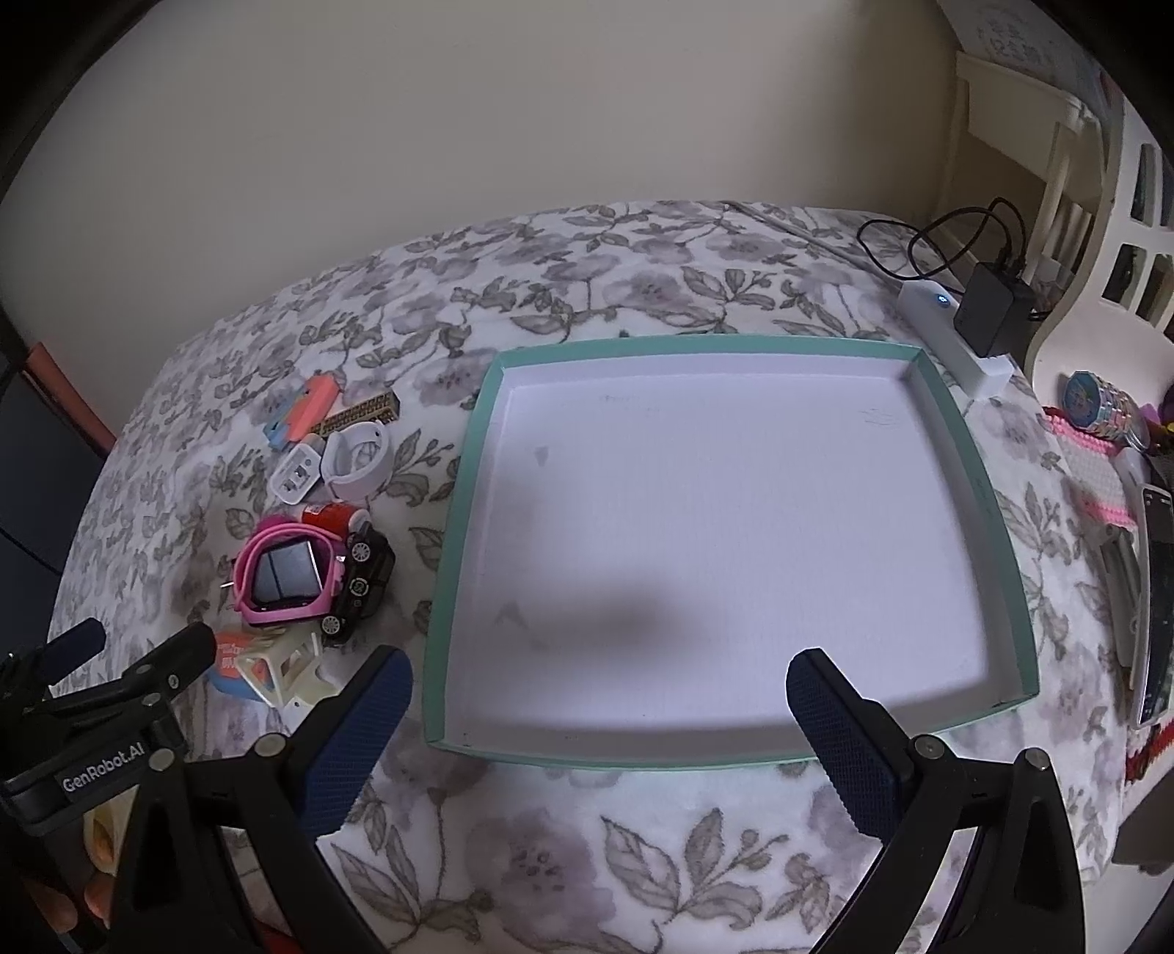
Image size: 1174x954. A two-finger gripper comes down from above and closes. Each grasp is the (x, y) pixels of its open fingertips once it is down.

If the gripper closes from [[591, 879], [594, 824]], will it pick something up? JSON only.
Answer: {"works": false, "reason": "misses"}

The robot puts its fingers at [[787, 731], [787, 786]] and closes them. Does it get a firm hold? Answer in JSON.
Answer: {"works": false, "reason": "off_balance"}

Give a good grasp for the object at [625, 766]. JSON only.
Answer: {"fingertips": [[682, 794], [683, 738]]}

